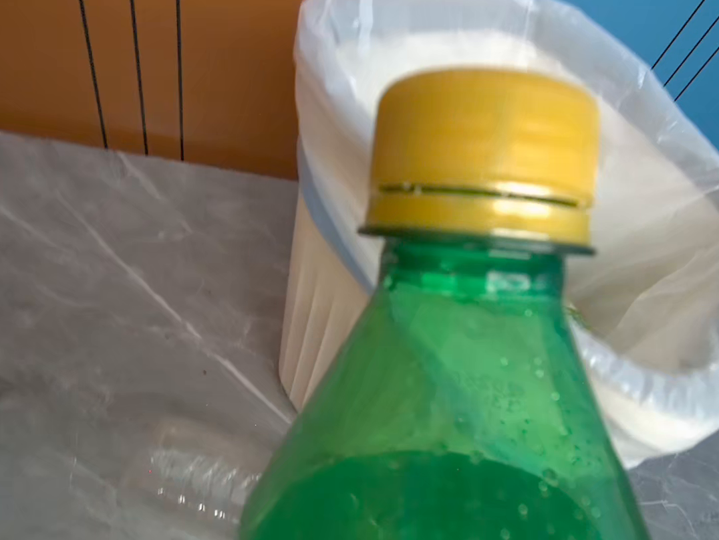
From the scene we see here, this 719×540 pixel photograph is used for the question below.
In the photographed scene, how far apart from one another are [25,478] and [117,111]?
0.34 metres

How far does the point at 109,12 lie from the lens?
1.483 feet

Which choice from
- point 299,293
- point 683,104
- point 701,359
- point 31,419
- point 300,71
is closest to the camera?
point 701,359

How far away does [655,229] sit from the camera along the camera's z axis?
30.2 centimetres

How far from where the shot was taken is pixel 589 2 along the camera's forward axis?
474 mm

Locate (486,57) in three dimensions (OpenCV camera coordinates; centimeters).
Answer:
(9.3, -14.1, 32.6)

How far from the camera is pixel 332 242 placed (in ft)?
0.74

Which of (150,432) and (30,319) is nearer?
(150,432)

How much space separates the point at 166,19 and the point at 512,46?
0.32 metres

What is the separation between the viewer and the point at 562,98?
6.4 centimetres

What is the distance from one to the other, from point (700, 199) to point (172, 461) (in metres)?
0.42

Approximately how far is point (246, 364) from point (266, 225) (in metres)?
0.17

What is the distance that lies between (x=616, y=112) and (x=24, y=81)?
0.53 metres

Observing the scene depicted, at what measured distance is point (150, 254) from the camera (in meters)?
0.47

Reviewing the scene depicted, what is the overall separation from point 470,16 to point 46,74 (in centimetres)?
40.8

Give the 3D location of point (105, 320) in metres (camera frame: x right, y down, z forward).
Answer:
(-0.212, 0.043, 0.421)

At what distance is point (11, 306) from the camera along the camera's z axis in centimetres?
40.8

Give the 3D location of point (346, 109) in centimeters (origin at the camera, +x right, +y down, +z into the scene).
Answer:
(-0.3, -5.6, 17.9)

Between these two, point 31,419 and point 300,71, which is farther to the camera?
point 31,419

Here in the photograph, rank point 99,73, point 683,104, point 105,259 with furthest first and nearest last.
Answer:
1. point 683,104
2. point 99,73
3. point 105,259

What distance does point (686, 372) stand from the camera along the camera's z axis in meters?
0.15

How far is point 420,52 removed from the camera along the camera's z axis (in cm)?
29.2

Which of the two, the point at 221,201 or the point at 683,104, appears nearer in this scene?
the point at 221,201
